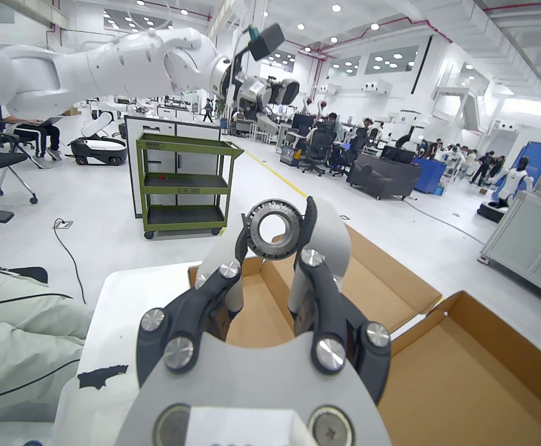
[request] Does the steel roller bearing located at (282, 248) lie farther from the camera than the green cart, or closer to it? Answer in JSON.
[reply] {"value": "closer"}
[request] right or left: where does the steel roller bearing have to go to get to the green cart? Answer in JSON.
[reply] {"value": "left"}
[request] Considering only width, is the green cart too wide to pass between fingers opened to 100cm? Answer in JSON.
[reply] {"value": false}
